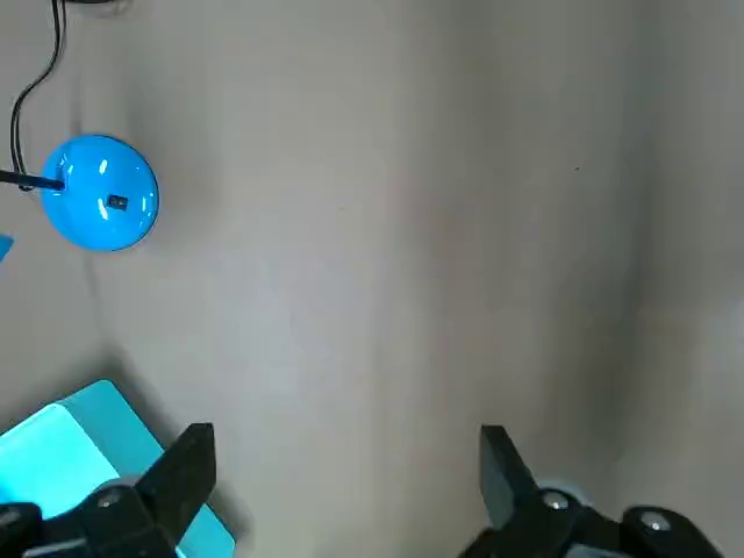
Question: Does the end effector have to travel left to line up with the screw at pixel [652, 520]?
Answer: no

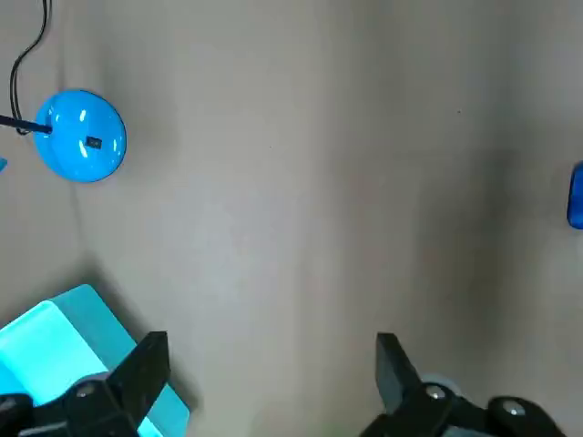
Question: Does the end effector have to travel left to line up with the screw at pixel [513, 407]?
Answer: no

